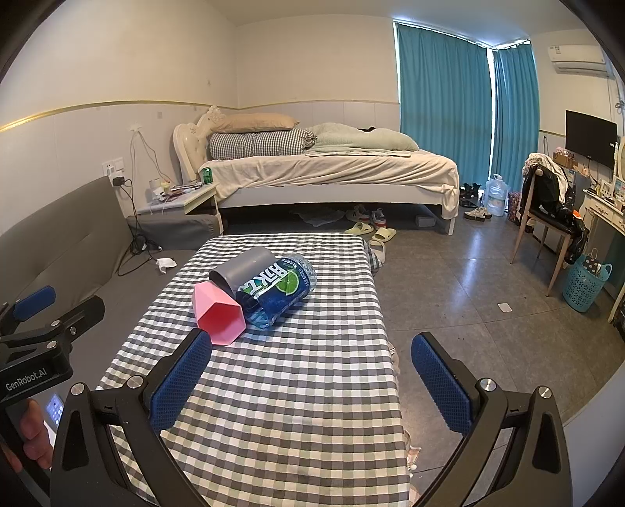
At which pixel can you see a blue plastic bottle, and how far away, in inches?
=> [279, 291], 12 inches
Point to the pink hexagonal cup, then give the depth in inches.
=> [219, 312], 11 inches
Point to a grey cup, then give the depth in inches.
=> [244, 270], 14 inches
If you stretched a string from pixel [280, 314] straight to pixel [474, 114], how long would it be (inches)? A rough figure will do. Tell me briefly.
=> Going straight from pixel [280, 314] to pixel [474, 114] covers 151 inches.
At which pixel can you see a checkered table, and how far away, in inches?
=> [297, 390], 9 inches
Estimate depth: pixel [307, 121]. Report lengths in inches. A rough figure will do. Tell me briefly.
=> The camera sees pixel [307, 121] at a depth of 106 inches.
